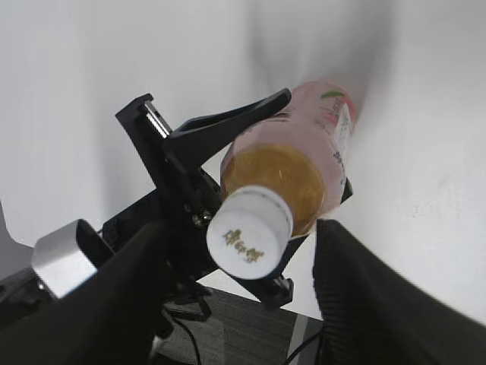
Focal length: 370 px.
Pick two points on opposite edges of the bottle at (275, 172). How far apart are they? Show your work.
True span ≈ 4.8 cm
Endpoints: (238, 137), (321, 216)
Span in the image = √((321 - 238)² + (216 - 137)²) = 115 px
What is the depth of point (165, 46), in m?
0.392
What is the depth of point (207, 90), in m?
0.386
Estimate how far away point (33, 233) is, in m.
0.659
